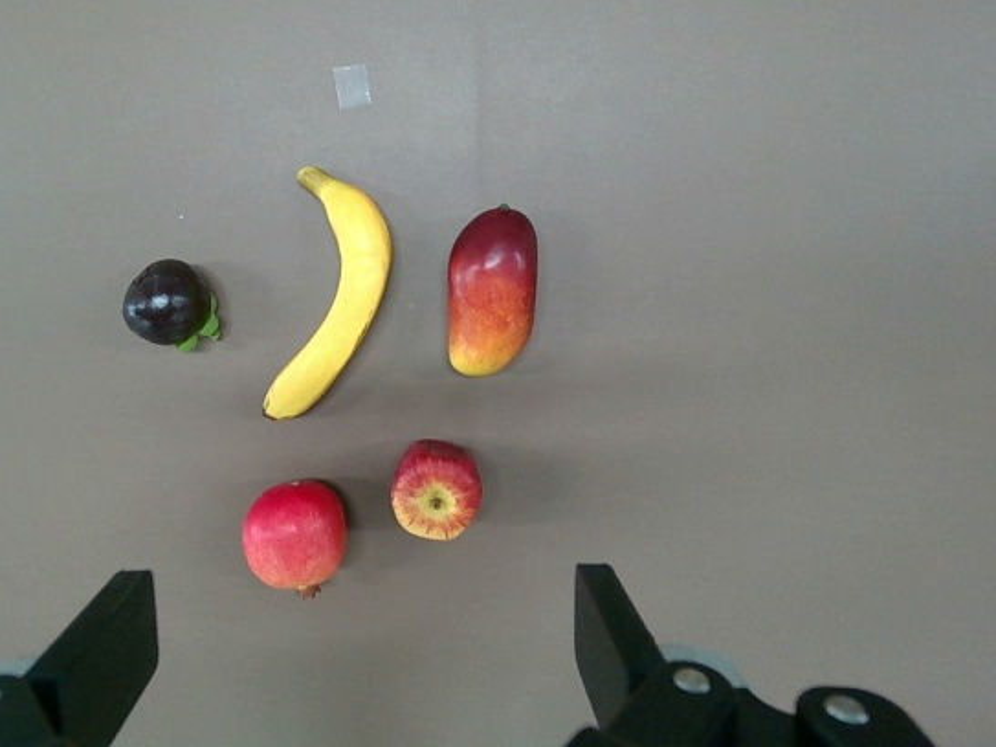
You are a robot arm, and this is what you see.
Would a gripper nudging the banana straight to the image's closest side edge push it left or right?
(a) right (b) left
(b) left
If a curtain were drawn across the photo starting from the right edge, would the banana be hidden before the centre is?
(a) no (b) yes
(a) no
